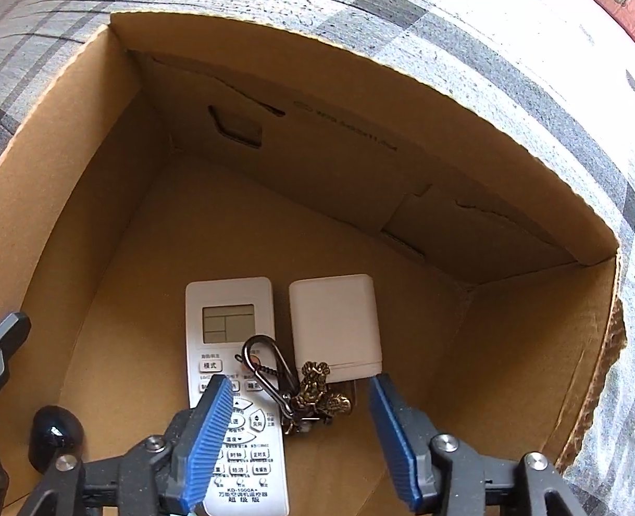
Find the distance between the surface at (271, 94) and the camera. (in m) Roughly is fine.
0.11
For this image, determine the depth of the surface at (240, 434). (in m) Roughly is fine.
0.14
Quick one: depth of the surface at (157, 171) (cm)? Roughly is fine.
18
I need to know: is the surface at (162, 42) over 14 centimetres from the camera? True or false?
False
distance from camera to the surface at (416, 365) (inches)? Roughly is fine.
7
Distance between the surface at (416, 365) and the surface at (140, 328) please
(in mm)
163
